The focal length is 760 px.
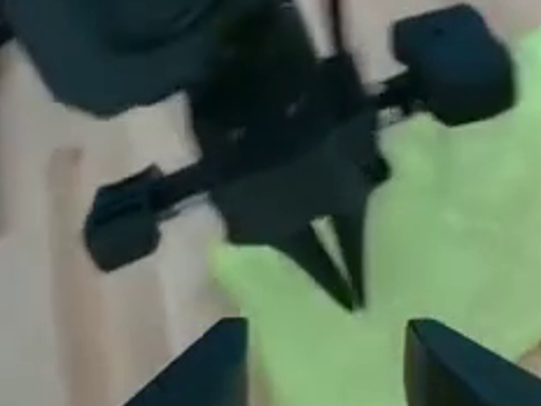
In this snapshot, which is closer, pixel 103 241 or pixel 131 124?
pixel 103 241

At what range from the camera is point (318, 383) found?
0.37 meters

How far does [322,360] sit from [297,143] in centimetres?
16.4

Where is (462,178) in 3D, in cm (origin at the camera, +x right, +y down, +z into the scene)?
(10.0, -1.3, 39.6)

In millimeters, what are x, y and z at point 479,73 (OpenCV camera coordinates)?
(78, -48, 285)

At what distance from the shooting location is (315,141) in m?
0.24

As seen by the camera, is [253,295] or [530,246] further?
[253,295]

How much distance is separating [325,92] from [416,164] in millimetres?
175

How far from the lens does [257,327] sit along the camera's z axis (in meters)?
0.41

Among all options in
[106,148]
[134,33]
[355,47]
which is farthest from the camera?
[106,148]

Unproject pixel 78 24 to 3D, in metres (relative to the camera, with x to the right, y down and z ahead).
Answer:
(-0.053, -0.049, 0.210)

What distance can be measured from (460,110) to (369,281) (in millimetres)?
128

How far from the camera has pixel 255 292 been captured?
1.378 ft

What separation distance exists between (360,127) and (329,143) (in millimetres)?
11

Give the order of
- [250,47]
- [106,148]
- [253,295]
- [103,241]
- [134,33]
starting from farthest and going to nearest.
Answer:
[106,148], [253,295], [103,241], [250,47], [134,33]

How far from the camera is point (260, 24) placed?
0.26 metres

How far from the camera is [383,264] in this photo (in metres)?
0.39

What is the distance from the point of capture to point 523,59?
0.42m

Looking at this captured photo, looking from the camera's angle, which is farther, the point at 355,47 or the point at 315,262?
the point at 355,47

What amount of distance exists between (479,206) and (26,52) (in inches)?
9.65

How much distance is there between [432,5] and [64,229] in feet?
0.94

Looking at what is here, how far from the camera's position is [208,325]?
16.73 inches

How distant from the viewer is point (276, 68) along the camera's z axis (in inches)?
10.54
